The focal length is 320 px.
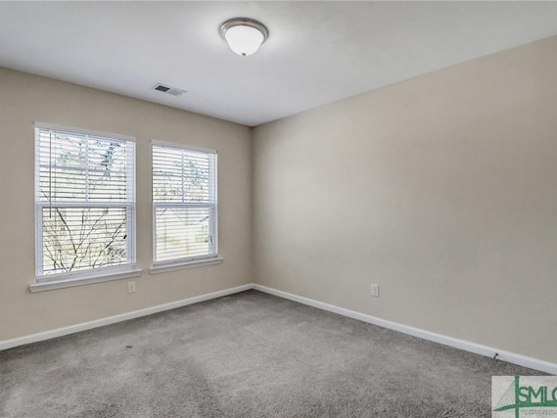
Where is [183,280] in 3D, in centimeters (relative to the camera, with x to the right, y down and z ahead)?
(-120, 90, 400)

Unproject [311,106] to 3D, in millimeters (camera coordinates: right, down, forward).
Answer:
(406, -1251, 3847)

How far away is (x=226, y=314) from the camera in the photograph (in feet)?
11.9

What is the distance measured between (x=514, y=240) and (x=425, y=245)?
2.26 feet

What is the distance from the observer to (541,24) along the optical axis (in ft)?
7.10

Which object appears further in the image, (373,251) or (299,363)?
(373,251)

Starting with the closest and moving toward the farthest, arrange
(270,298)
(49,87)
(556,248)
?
1. (556,248)
2. (49,87)
3. (270,298)

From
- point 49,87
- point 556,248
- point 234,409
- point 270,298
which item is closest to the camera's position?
point 234,409

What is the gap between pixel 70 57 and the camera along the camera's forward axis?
2.59m

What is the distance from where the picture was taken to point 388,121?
3.22m

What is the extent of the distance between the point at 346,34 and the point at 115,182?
2.72 meters

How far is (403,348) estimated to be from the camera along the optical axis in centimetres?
274

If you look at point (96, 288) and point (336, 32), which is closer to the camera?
point (336, 32)

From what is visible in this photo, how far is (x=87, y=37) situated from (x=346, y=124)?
253 centimetres

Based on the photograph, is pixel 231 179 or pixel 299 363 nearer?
pixel 299 363

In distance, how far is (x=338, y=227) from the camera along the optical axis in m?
3.69

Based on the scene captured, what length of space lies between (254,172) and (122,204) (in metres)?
1.94

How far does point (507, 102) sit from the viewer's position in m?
2.50

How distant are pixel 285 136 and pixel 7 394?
3.65 m

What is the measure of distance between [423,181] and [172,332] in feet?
9.28

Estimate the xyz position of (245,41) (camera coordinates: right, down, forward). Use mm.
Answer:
(-230, -1162, 2194)

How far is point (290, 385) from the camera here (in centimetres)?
219

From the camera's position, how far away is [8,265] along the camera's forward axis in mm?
2785
